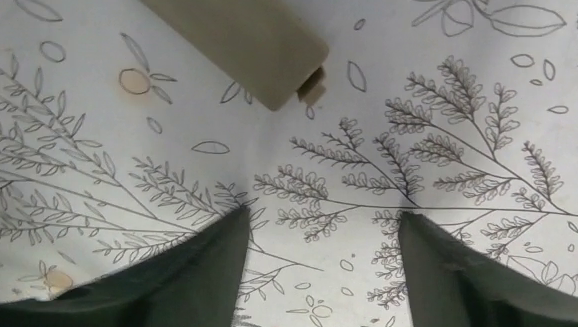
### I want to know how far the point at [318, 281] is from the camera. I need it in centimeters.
The depth is 17.1 cm.

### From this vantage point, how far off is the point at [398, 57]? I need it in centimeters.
The point at [398, 57] sits about 11.9 cm away.

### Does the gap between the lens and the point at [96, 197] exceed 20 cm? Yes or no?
no

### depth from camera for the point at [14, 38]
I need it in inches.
Its depth is about 4.9 in.

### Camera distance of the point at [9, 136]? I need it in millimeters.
142 mm or so.

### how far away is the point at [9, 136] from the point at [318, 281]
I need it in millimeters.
About 117 mm, straight-line.

